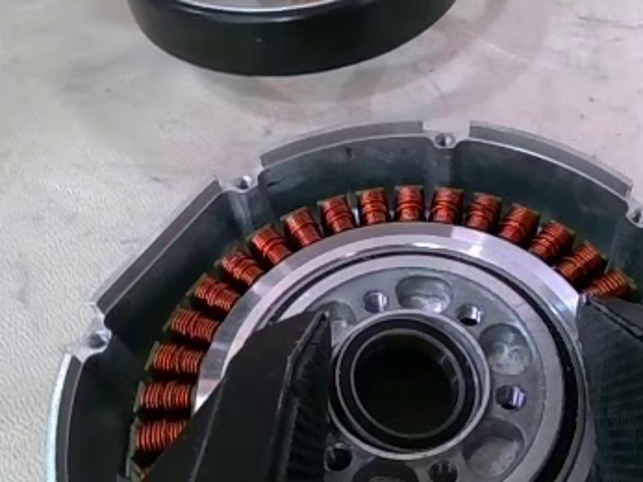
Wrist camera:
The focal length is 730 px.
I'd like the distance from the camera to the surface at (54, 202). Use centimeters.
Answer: 17.0 centimetres
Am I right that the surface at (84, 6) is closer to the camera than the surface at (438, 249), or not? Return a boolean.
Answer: False
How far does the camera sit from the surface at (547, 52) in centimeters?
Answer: 17.3 centimetres
